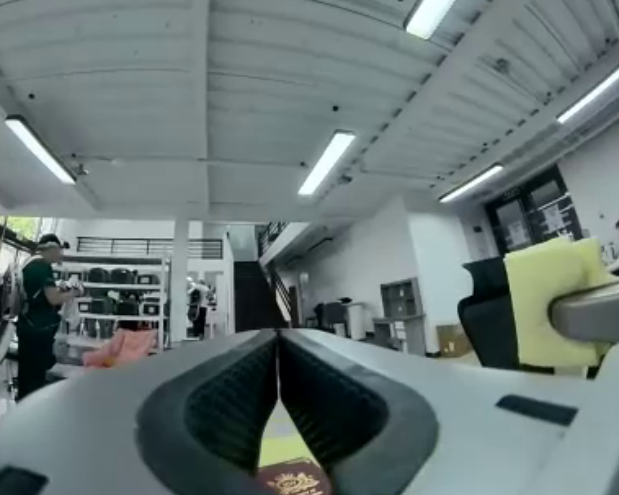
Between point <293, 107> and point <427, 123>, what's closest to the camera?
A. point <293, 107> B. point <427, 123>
A.

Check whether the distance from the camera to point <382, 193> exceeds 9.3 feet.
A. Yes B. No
A.

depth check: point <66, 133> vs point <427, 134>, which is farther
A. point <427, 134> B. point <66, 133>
A.

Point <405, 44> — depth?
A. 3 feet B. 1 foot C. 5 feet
C.

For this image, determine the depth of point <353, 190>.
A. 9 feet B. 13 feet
B.

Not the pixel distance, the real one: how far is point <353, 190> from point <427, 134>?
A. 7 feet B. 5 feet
B.

